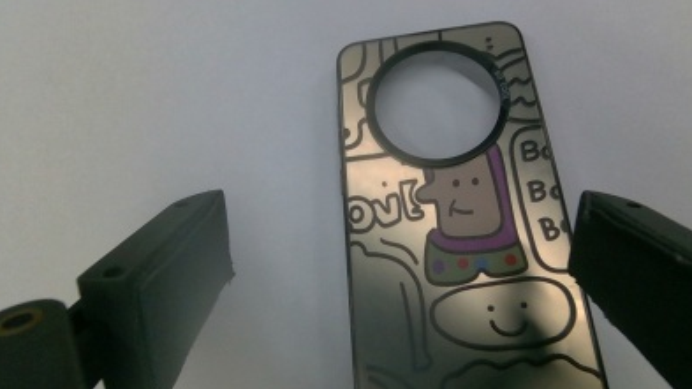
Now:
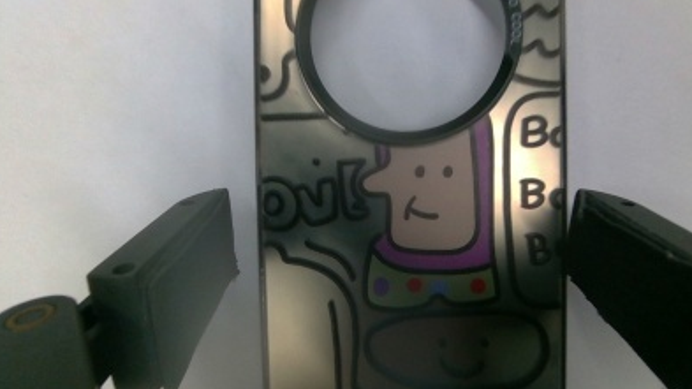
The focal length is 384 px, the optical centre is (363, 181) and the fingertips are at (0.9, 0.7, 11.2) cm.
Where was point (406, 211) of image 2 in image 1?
[450, 210]
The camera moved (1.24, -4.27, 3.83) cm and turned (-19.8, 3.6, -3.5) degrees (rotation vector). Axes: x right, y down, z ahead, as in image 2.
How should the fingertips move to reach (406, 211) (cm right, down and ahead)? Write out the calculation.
Match in image 1: (450, 210)
Lens distortion: small
Without the rotation = (450, 210) rotated by (19.8, -3.6, 3.5) degrees = (429, 80)
Parallax in y = 80 - 211 = -131 px
Pixels from centre = 80 - 181 = -101 px
Depth = (focal length * move down - pixels from centre * move ahead) / parallax = (384 * (-4.27) - (-101) * 3.83) / (-131) = (-1639.68 - (-386.83)) / (-131) = -1252.85 / (-131) = 9.6 cm
Right of the camera = (x - centre x) * depth / focal length = (406 - 363) * 9.6 / 384 = 1.1 cm
Down from the camera = (y - centre y) * depth / focal length = (211 - 181) * 9.6 / 384 = 0.8 cm
Offset = (right, down, depth) - fingertips = (1.1, 0.8, 9.6) - (0.9, 0.7, 11.2) = (0.2, 0.1, -1.6) cm
Would closing now pinch that exact spot? yes
